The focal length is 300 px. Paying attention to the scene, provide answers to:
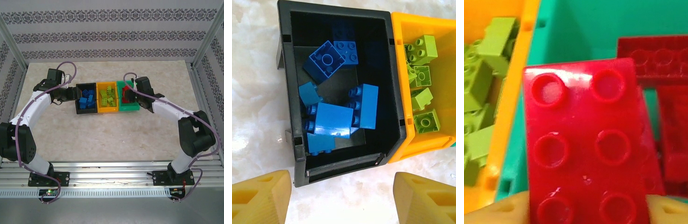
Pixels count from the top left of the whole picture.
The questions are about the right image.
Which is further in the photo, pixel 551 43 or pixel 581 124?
pixel 551 43

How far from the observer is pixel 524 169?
147mm

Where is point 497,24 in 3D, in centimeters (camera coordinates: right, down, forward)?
(-5.5, -6.2, 20.8)

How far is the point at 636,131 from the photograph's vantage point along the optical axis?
79 millimetres

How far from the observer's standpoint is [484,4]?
201mm

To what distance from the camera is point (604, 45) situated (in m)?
0.223

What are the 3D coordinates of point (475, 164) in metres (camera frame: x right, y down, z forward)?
(-0.076, 0.040, 0.234)

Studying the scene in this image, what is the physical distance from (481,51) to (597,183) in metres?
0.154

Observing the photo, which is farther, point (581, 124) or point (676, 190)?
point (676, 190)

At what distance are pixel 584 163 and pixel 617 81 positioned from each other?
0.076ft

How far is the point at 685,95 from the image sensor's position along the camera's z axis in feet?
0.610

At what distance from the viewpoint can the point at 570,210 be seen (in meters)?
0.079

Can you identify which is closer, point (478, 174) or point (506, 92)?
point (506, 92)

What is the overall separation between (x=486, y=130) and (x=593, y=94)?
5.87 inches

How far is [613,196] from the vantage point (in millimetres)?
78

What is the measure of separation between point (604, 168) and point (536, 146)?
0.019m

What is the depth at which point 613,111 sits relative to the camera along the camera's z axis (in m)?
0.080

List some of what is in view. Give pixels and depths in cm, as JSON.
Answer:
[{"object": "long red brick", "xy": [589, 154], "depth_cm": 8.0}, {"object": "green bin", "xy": [648, 2], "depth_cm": 16.4}]
